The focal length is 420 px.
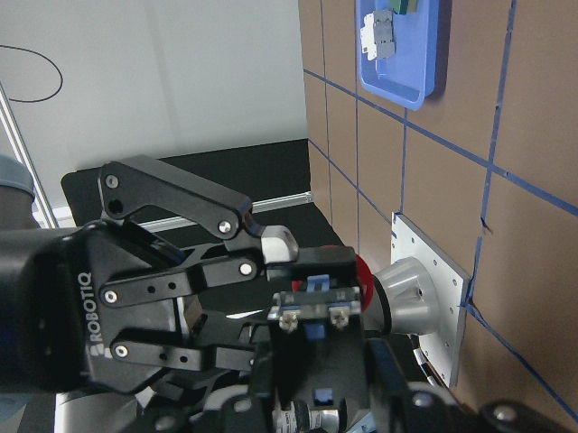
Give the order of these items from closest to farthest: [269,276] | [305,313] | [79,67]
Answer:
[305,313]
[269,276]
[79,67]

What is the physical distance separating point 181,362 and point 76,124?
2.189 meters

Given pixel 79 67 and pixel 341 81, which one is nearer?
pixel 341 81

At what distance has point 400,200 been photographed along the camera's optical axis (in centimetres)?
85.8

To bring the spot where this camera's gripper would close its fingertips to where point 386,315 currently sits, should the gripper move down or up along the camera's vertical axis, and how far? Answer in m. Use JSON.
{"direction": "down", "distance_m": 0.126}

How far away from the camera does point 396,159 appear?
0.835 meters

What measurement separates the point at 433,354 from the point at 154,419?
811 millimetres

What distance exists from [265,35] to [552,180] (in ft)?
6.120

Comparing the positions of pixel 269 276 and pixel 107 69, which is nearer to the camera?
pixel 269 276

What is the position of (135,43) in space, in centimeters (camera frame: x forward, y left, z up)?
(195.2, 74.1, 79.8)

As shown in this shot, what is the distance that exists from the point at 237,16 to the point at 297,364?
6.987 ft

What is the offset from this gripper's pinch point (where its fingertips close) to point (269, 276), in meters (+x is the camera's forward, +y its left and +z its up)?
(0.004, 0.020, 0.036)

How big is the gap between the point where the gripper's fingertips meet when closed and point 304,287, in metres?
0.032

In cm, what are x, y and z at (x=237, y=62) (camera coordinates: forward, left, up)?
(209.9, 28.3, 76.1)

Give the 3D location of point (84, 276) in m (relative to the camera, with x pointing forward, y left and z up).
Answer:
(0.173, 0.087, -0.026)

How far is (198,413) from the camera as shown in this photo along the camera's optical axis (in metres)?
0.173

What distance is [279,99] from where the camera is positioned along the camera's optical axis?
87.62 inches

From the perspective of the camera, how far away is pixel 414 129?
740 mm

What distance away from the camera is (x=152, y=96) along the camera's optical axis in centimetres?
207.6

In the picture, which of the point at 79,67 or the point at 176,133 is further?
the point at 176,133

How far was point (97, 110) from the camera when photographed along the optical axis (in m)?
2.039

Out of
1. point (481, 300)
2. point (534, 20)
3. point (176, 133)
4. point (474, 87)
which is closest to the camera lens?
point (534, 20)

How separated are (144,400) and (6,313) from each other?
0.070 m

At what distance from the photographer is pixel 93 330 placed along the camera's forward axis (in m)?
0.178

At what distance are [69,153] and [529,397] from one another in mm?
2178

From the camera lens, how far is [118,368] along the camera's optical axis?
0.591ft

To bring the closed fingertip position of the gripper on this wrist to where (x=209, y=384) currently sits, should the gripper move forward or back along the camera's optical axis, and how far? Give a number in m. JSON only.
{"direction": "forward", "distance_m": 0.034}
